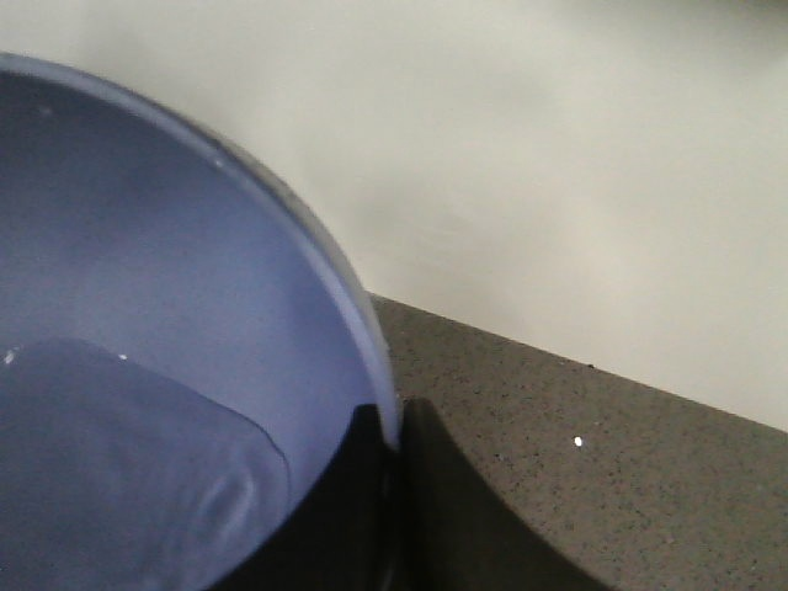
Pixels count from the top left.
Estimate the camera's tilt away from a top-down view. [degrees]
35 degrees.
